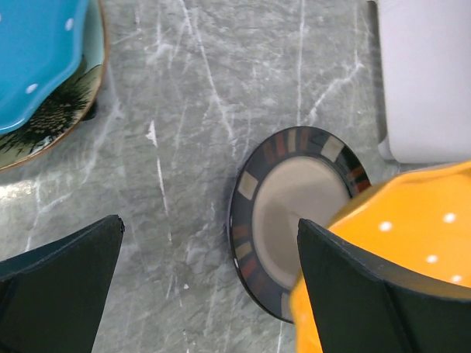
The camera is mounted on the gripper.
[request] which way to nudge the arm for the white plastic bin @ (432, 77), left or right
[reply] right
[request] does the teal dotted plate @ (21, 54) fall within 20 cm of gripper tips
Return a boolean.
[reply] true
[request] How far are the pincers' tips from the patterned plate @ (43, 135)?
[reply] roughly 13.6 cm
[request] Along the approach axis only, how far from the fingertips to the white plastic bin @ (432, 77)?
[reply] roughly 28.4 cm
